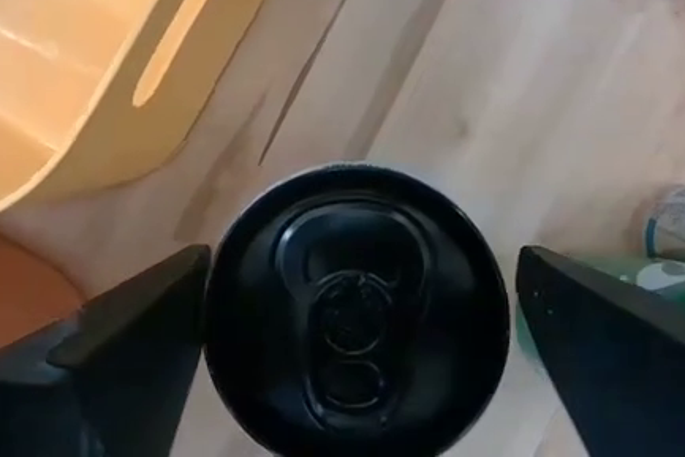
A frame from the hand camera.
Query: Are my fingertips within 5 cm of the black-topped can near [355, 307]?
(A) No
(B) Yes
Result: B
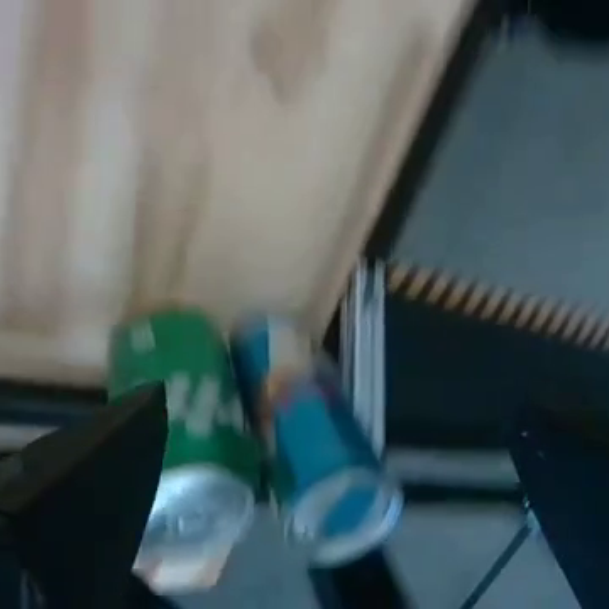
Query: Are my fingertips within 7 cm of the green can near [180, 444]?
(A) No
(B) Yes
Result: A
